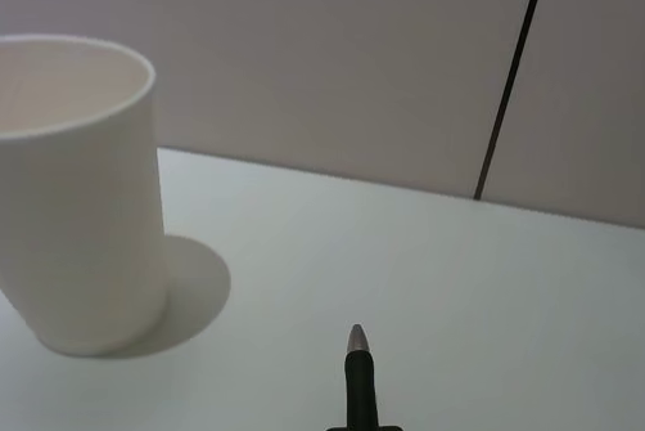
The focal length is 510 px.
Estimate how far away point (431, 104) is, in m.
0.317
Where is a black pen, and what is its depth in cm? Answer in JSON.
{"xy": [361, 404], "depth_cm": 16.2}
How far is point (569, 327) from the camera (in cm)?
26.4
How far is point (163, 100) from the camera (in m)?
0.350
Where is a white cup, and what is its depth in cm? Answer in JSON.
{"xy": [53, 192], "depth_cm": 16.8}
